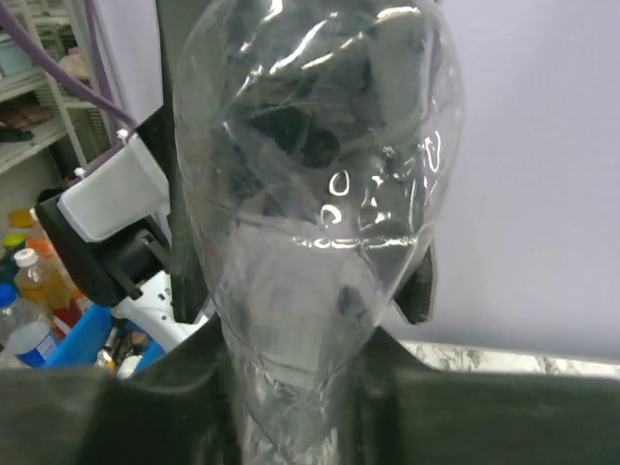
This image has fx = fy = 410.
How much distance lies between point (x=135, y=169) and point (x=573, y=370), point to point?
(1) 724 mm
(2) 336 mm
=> (1) 724 mm
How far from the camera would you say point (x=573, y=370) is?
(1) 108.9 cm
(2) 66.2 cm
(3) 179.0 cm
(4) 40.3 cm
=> (2) 66.2 cm
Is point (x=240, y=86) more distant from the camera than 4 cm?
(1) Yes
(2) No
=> (1) Yes
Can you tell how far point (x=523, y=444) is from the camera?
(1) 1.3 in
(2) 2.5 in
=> (1) 1.3 in
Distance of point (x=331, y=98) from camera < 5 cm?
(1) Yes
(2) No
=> (2) No
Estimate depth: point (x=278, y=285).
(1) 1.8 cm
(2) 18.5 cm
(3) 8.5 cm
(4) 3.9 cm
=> (3) 8.5 cm
